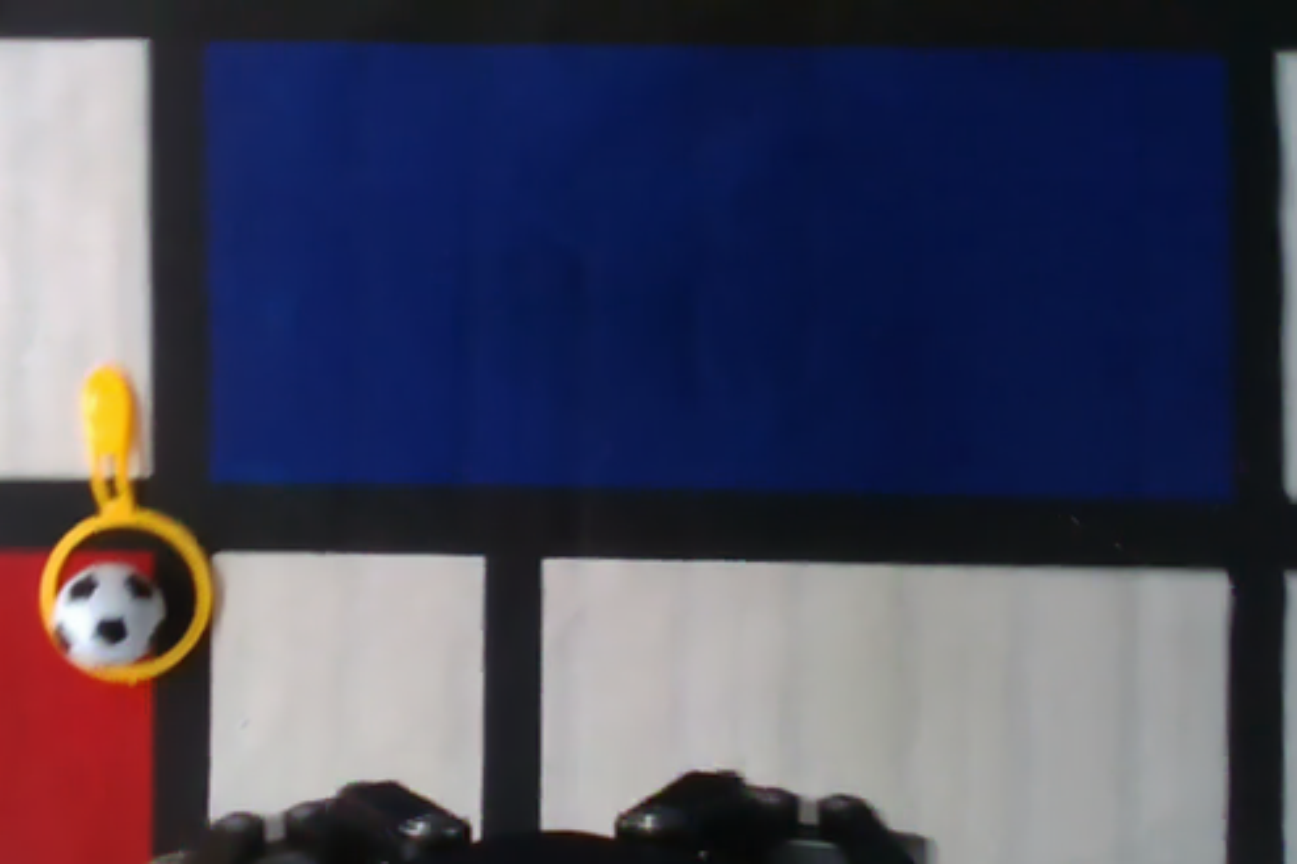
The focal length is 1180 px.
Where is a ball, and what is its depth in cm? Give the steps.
Position in the image: (111, 605)
Opposite edges: (108, 563), (108, 665)
Apparent span = 665 - 563 = 102 px
Physical span ≈ 3.4 cm
Distance from the camera = focal length * physical span / apparent span = 1180 * 3.4 / 102 = 39.3 cm
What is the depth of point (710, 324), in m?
0.427
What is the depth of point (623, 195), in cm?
42.7
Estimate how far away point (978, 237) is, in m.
0.427
